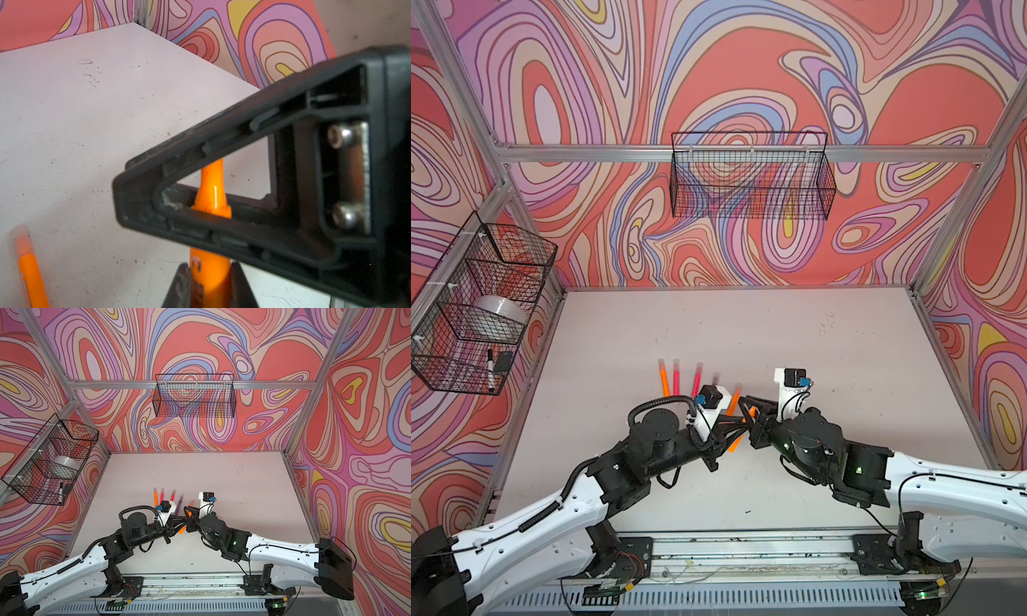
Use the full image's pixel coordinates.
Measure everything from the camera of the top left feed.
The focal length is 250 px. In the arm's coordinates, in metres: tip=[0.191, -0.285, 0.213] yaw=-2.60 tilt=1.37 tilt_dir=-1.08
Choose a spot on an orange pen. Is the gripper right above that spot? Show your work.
Orange pen: pixel (210, 288)
Where the gripper would land: (208, 277)
Gap right in the picture ~ -0.001 m
Gap up in the picture ~ -0.006 m
Picture right, in the arm's axes = (cos(yaw), sin(yaw)) = (cos(-2.60), sin(-2.60)) = (-0.857, -0.516)
Picture up, in the arm's axes = (-sin(yaw), cos(yaw)) = (0.516, -0.857)
Move = gap right * picture right + gap up * picture up = -0.001 * (-0.857, -0.516) + (-0.006) * (0.516, -0.857) = (-0.002, 0.006) m
Goal = tip + move = (0.191, -0.285) + (-0.002, 0.006) = (0.189, -0.279) m
Length of the move = sqrt((-0.002)**2 + 0.006**2) = 0.006 m
Lined up (within 0.02 m)? 0.006 < 0.02, so yes
